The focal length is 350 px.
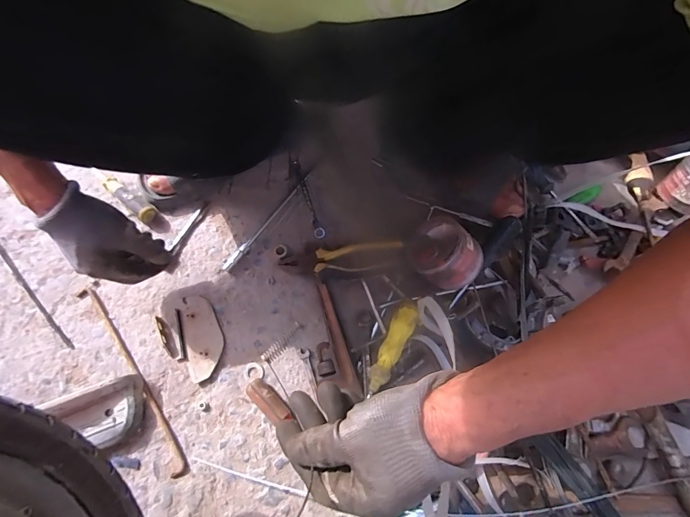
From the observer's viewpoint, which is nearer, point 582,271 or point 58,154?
point 58,154

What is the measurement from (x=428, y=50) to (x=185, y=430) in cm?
67.3

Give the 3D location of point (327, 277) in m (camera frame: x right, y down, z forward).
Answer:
(-0.025, 0.029, 0.523)

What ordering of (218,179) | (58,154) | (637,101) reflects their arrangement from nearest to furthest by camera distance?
(58,154) < (637,101) < (218,179)

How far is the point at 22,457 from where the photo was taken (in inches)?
10.74

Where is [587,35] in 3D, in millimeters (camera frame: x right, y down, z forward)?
(285, -263, 415)

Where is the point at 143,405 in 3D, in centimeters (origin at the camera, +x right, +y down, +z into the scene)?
(-27.0, 19.7, 47.2)

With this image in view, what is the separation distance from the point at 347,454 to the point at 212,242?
1.366 feet

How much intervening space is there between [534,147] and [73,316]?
0.721 meters

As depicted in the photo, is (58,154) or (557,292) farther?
(557,292)

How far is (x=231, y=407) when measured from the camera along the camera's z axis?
47.9 centimetres

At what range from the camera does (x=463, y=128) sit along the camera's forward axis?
57.7 centimetres

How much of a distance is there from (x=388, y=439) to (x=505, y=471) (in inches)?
11.61

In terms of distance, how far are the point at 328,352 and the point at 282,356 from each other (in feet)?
0.223

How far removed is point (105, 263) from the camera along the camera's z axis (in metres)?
0.406

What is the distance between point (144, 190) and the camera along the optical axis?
55.8 cm

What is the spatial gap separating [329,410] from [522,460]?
0.263 metres

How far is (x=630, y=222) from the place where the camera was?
535 millimetres

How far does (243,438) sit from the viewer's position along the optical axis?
467mm

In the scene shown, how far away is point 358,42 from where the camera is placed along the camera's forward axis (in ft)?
1.953

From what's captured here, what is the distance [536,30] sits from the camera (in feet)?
1.519

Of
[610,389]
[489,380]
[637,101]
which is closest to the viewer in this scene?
[610,389]

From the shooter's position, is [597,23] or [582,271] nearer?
[597,23]
